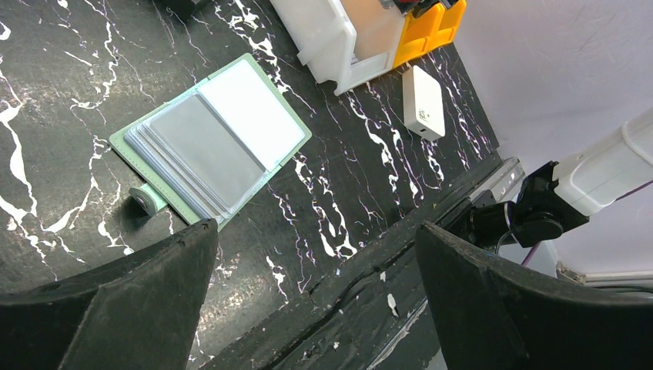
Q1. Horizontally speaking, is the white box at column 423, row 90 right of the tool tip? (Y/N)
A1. Y

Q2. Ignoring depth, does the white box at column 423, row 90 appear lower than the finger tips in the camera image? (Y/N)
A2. N.

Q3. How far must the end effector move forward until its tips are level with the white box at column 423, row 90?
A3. About 34.9 cm along the axis.

